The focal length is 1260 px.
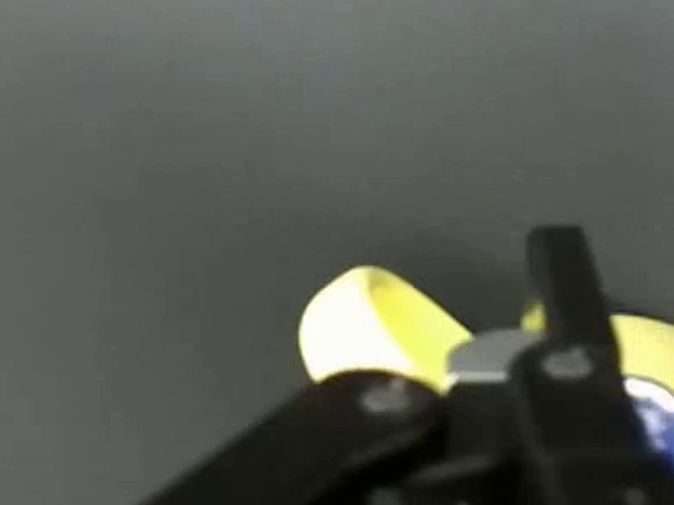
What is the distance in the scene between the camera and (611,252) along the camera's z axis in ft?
0.89

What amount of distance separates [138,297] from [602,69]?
114 millimetres

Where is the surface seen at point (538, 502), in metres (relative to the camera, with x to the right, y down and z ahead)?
(0.016, 0.020, 0.101)

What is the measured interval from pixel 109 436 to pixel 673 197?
0.14 metres

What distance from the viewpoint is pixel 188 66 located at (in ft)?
0.91

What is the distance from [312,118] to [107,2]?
0.05 m

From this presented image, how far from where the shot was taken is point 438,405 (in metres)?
0.12

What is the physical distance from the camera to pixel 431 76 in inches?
10.60

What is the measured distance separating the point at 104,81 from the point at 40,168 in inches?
0.96

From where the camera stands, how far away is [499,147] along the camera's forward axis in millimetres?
270

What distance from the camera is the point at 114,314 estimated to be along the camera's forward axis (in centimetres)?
28.9

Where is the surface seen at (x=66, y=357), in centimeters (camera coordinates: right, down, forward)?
(-6.1, 2.3, 29.2)

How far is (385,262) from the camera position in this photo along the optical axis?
0.28 m

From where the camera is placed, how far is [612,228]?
270mm

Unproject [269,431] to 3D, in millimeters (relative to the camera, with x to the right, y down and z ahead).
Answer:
(-6, 16, 118)

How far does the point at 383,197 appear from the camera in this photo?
276 mm
